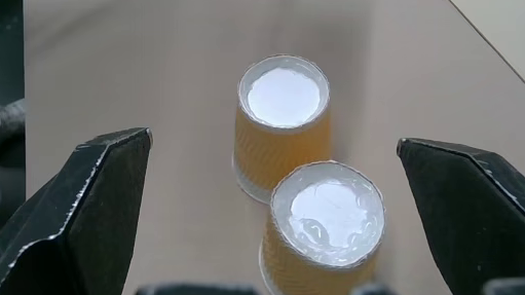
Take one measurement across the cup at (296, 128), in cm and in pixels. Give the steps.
Physical size ≈ 5.5 cm
Endpoints: (235, 128), (330, 128)
Size in the image = 330 − 235 = 95 px
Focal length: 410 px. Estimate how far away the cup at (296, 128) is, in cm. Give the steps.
Distance = focal length × physical size ÷ size in the image = 410 × 5.5 ÷ 95 = 23.7 cm
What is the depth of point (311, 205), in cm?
19.0
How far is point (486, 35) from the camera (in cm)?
35.4
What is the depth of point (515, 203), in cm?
6.4
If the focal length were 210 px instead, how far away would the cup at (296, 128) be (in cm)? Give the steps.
Distance = focal length × physical size ÷ size in the image = 210 × 5.5 ÷ 95 = 12.2 cm
